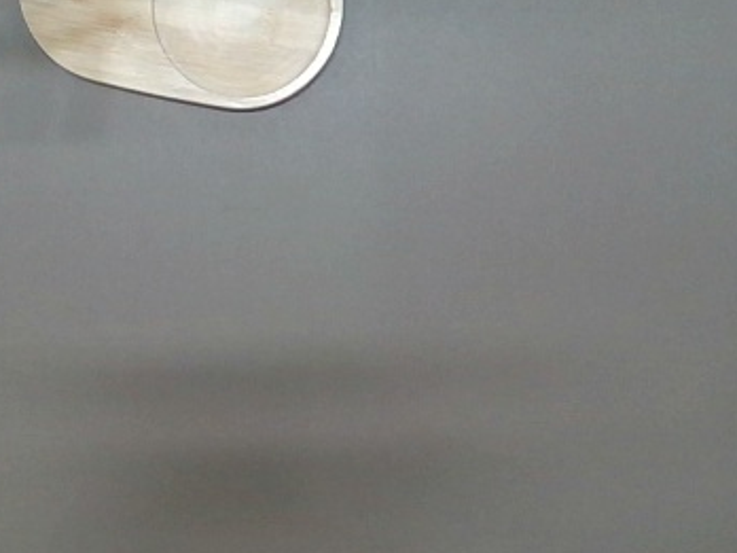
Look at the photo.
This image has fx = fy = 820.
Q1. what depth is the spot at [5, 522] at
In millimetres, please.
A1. approximately 571 mm

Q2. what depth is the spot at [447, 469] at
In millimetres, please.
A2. approximately 593 mm

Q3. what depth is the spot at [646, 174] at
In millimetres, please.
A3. approximately 580 mm

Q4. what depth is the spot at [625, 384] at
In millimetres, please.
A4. approximately 597 mm

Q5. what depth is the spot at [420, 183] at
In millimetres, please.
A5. approximately 567 mm

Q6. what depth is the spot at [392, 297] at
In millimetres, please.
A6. approximately 575 mm

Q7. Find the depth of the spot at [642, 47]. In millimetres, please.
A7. approximately 569 mm

